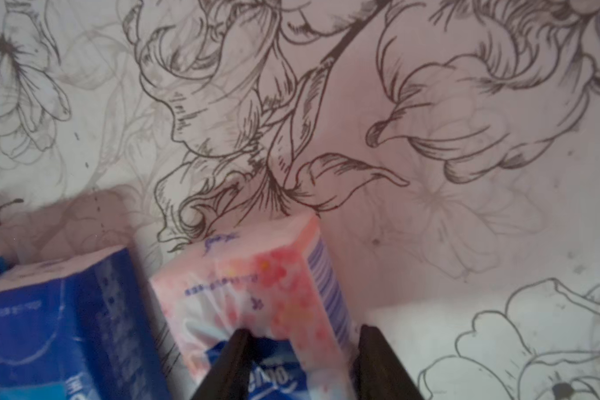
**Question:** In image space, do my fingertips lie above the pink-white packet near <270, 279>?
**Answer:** no

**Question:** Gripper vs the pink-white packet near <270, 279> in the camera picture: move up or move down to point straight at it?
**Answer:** up

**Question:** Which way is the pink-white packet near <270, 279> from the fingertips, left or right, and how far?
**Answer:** 1.1 centimeters to the left

